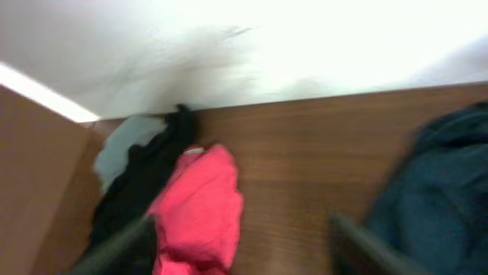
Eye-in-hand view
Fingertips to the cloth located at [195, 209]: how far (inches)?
The cloth located at [195, 209] lies roughly 12.4 inches from the fingertips.
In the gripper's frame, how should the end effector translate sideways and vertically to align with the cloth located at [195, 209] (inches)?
To line the gripper up with the cloth located at [195, 209] in its own frame, it should move 3.1 inches left and 7.9 inches down.
